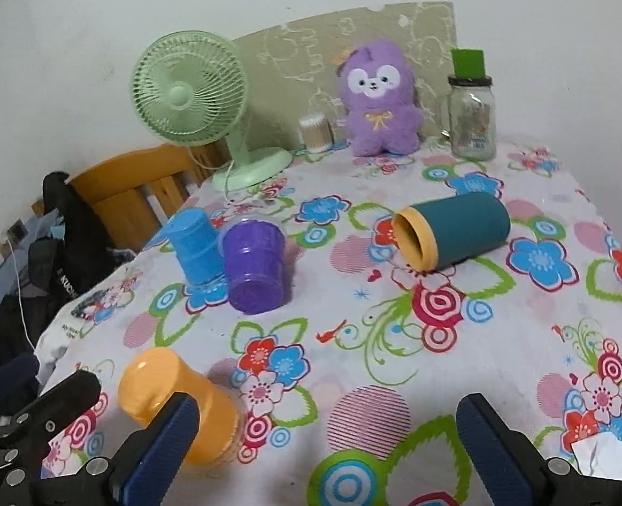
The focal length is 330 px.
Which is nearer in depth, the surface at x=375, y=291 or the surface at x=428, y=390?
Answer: The surface at x=428, y=390
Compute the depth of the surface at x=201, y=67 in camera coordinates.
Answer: 44.0 centimeters
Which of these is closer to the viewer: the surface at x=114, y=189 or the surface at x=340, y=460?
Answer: The surface at x=340, y=460
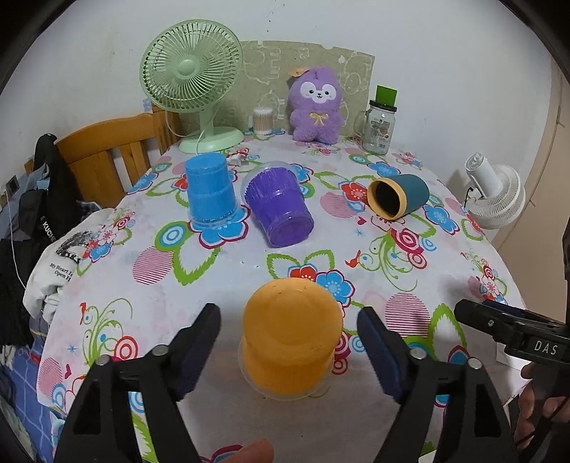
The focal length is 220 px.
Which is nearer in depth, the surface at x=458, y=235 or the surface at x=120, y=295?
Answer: The surface at x=120, y=295
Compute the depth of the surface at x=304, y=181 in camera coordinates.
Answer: 36.2 centimeters
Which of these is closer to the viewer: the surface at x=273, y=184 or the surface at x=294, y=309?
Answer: The surface at x=294, y=309
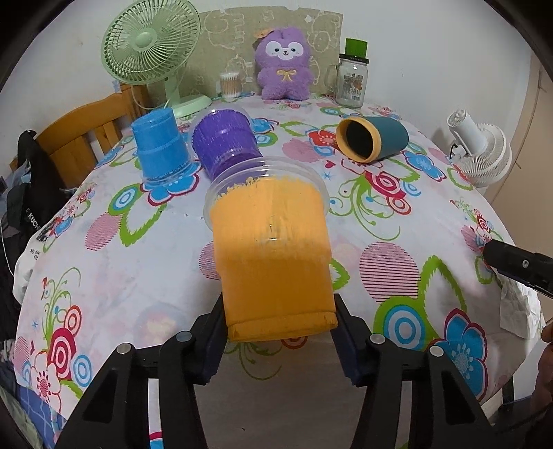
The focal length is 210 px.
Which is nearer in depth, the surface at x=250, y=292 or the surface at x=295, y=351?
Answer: The surface at x=250, y=292
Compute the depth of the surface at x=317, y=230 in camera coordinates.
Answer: 9.4 centimeters
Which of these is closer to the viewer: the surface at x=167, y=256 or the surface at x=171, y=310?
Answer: The surface at x=171, y=310
